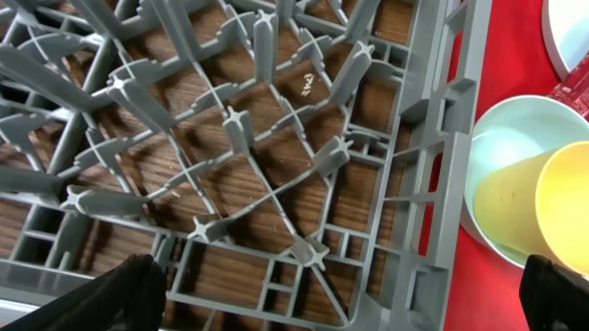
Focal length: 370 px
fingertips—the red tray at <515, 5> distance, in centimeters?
I estimate 31.9 cm.
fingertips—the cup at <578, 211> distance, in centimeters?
I estimate 20.6 cm.
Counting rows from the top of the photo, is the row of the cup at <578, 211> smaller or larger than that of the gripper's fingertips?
The row number is smaller for the cup at <578, 211>.
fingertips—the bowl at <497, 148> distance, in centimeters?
I estimate 23.5 cm.
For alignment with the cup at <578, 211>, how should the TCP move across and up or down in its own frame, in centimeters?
In the tool frame, pointing the fingers straight at the cup at <578, 211> calls for a shift of 15.0 cm right and 7.1 cm down.
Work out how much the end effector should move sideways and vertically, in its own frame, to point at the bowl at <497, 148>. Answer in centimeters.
It's 12.2 cm right and 6.1 cm down in the gripper's frame.
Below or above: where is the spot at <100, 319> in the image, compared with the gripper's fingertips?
In the image, the spot at <100, 319> is below the gripper's fingertips.
